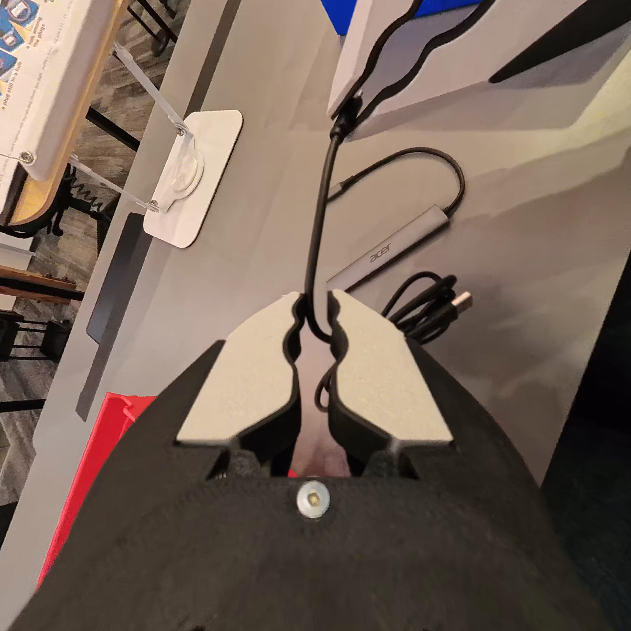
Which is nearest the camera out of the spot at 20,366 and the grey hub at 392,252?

grey hub at 392,252

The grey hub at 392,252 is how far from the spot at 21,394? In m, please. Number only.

3.597

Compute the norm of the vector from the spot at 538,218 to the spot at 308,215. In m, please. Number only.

0.211

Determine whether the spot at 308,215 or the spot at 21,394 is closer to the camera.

spot at 308,215

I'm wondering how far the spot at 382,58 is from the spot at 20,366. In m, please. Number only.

3.801

